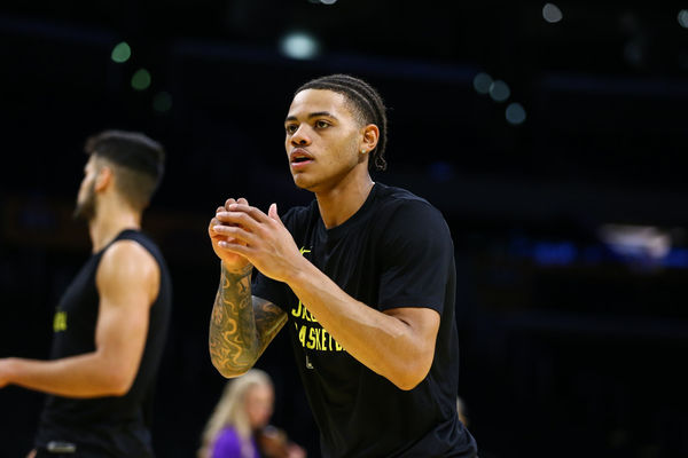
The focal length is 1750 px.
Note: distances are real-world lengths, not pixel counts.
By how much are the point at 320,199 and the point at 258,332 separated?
0.48 m

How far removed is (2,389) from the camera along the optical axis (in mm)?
21156

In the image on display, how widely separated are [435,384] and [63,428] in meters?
2.14

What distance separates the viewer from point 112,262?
659 cm

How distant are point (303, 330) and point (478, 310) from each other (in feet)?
90.9

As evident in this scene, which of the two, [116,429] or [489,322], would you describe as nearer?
[116,429]

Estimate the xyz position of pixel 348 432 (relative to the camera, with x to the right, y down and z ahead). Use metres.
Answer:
(0.01, 0.54, 4.66)

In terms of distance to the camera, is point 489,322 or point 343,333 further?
point 489,322

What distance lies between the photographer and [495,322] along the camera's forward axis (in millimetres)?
32406

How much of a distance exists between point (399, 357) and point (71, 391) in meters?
2.32

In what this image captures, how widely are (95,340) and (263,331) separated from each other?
1.42 meters

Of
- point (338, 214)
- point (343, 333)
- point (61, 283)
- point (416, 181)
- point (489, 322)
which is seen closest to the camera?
point (343, 333)

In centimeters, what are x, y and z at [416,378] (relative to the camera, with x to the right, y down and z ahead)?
(18, 36, 422)

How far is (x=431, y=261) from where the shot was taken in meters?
4.44

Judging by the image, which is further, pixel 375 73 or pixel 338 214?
pixel 375 73

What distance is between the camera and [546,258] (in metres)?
35.0

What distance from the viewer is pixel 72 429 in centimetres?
636

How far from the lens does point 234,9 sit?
33125 millimetres

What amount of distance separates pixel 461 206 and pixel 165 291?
106ft

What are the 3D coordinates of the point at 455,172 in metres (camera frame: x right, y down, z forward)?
(2.48, -1.26, 38.75)

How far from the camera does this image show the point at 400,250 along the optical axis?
450 centimetres

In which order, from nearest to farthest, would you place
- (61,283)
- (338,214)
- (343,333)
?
1. (343,333)
2. (338,214)
3. (61,283)

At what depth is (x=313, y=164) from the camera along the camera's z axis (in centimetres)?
470
